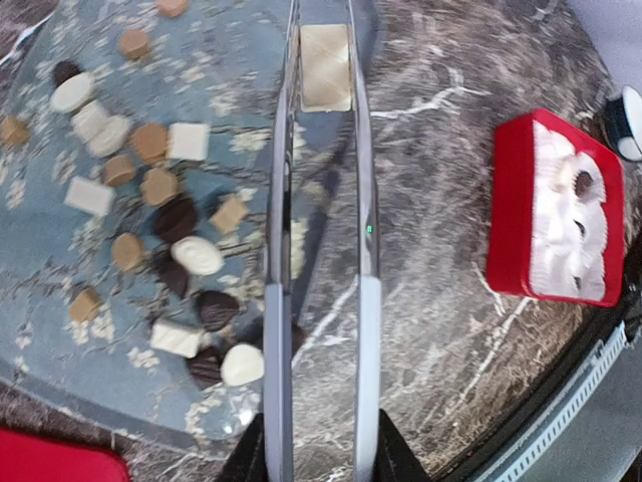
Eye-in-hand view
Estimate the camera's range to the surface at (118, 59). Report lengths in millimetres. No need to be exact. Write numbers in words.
two hundred thirty-four millimetres
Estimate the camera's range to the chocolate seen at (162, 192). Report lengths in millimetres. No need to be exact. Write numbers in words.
two hundred twenty-six millimetres
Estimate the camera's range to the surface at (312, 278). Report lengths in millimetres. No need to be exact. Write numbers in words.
two hundred fifty-four millimetres
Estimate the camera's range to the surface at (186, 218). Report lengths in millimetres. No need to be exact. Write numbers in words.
two hundred twenty-six millimetres
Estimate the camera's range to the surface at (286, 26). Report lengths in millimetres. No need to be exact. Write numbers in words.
two hundred sixty-eight millimetres
